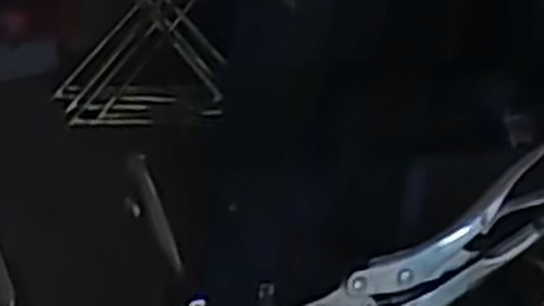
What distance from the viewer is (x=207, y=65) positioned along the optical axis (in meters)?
2.574

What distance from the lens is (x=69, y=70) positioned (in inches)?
102.72

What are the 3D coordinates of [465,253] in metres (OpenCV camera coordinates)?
(0.095, 0.050, 0.507)

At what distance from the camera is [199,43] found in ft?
8.465

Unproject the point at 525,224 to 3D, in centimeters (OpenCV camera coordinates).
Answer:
(12.5, 3.6, 51.7)

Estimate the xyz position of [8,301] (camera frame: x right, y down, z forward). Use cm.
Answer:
(-12.3, 7.0, 46.3)

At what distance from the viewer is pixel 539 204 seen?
1.732 ft

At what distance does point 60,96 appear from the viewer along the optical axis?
2605mm

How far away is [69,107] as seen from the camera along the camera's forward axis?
103.12 inches

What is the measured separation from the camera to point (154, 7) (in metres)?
2.626

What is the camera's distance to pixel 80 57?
2630mm

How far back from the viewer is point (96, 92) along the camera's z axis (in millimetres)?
2650
